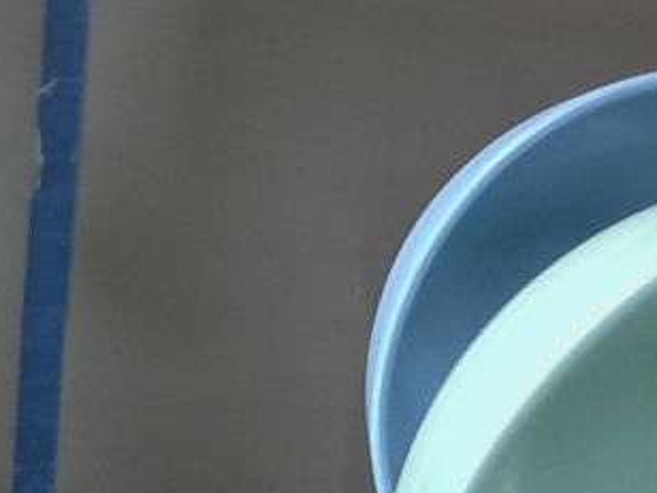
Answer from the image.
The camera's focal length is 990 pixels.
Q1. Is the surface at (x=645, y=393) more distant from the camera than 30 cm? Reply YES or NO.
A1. NO.

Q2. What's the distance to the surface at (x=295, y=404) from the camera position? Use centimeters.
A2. Roughly 25.0 cm.

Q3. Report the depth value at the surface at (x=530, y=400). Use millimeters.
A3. Approximately 122 mm.

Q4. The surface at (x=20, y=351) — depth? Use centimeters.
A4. The surface at (x=20, y=351) sits about 23.2 cm away.

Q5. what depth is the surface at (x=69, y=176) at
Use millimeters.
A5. Its depth is about 227 mm.

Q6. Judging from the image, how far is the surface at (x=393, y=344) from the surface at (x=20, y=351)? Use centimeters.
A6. Roughly 9.5 cm.

